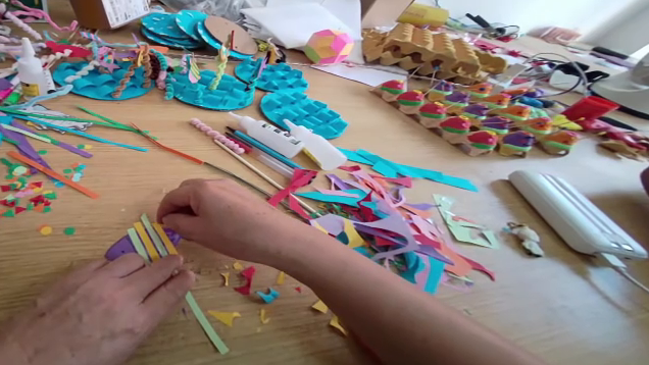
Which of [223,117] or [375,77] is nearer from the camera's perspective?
[223,117]

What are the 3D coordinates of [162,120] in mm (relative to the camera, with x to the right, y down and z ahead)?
(-199, -102, 371)

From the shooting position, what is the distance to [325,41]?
653 mm

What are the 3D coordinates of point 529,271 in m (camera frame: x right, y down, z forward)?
(0.193, 0.113, 0.467)

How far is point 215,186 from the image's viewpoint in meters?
0.232

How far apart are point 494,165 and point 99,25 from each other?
75.3 cm

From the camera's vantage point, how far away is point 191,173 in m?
0.334

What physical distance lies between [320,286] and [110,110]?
0.346 meters

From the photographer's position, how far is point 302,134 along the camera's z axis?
44.0cm

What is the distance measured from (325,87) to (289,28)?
0.767 feet

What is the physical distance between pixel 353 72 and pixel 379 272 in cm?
64.1

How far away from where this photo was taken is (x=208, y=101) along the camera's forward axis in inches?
16.80

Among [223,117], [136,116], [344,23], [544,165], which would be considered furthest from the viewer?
[344,23]

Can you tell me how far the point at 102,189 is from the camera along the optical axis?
0.886ft

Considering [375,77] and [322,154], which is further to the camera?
[375,77]

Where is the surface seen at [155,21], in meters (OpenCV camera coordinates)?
(-0.313, -0.425, 0.519)

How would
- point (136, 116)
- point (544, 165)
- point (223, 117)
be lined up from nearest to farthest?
1. point (136, 116)
2. point (223, 117)
3. point (544, 165)

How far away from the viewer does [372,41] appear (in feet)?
2.743

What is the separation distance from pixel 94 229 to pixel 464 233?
398mm

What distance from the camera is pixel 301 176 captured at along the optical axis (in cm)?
38.9

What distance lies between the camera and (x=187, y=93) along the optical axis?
426mm

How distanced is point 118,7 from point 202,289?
0.616 metres

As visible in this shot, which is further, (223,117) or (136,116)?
(223,117)
